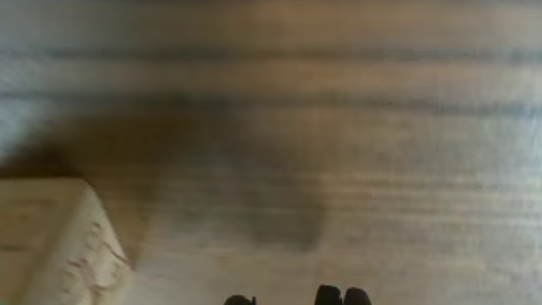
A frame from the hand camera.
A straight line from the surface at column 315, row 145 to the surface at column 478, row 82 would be 0.03 meters long.
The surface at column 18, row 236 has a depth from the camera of 0.09 meters.
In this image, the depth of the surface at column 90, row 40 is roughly 0.09 meters.
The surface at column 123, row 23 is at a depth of 0.08 meters.
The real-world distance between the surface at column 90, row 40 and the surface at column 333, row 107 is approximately 0.04 meters.
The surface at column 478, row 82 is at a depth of 0.08 meters.
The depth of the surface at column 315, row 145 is 0.09 meters.
